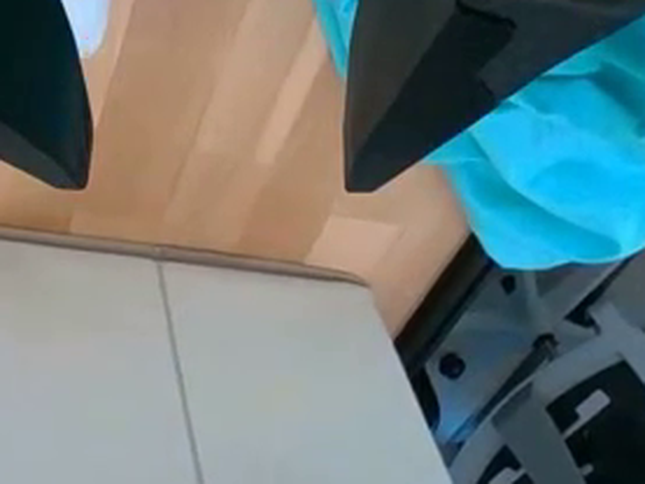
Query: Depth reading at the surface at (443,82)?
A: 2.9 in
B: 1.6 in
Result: A
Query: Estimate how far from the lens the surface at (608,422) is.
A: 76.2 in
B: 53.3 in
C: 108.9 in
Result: B
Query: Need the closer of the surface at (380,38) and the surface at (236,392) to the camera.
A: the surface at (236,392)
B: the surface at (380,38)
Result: B
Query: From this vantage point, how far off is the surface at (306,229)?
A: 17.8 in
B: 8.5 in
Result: A
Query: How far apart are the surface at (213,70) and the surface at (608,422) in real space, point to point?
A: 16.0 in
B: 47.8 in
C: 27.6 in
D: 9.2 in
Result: B
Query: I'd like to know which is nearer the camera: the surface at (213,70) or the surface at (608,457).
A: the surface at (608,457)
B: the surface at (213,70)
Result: B
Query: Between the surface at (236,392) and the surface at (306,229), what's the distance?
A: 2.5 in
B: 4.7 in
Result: B
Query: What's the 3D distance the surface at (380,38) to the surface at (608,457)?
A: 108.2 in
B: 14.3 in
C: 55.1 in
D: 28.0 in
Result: C
